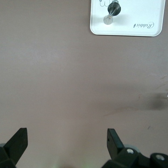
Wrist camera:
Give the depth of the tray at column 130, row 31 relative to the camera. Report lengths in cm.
about 60.7 centimetres
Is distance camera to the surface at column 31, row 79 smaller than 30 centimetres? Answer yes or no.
no
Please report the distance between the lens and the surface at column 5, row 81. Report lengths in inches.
about 24.6 inches
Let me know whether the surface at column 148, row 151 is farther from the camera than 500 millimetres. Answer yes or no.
yes
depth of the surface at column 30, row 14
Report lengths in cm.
about 59.1 centimetres
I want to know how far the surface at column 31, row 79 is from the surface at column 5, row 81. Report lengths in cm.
about 12.9 centimetres
